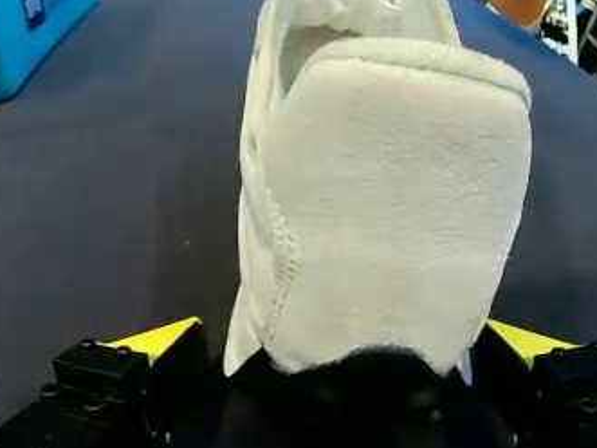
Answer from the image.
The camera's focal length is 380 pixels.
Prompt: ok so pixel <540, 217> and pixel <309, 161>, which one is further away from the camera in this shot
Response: Pixel <540, 217>.

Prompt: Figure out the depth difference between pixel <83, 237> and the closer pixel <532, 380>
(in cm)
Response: 11.7 centimetres.

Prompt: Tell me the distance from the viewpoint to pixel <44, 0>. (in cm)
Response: 34.0 centimetres.

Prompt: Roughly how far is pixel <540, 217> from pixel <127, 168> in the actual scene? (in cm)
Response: 25.0 centimetres.

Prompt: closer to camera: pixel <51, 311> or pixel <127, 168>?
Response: Pixel <51, 311>.

